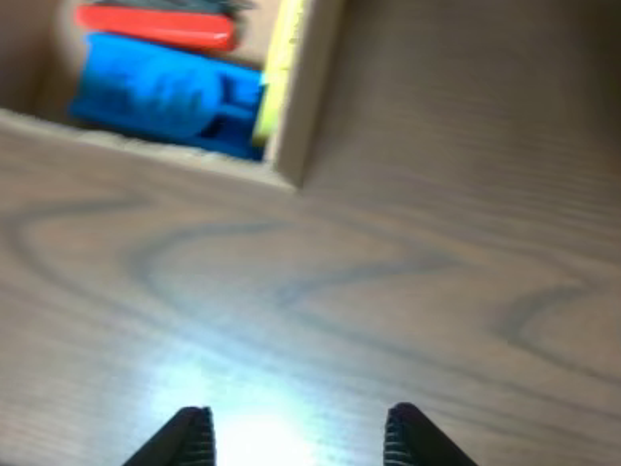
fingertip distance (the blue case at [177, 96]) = 0.26 m.
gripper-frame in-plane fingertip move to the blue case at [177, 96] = 0.07 m left and 0.03 m up.
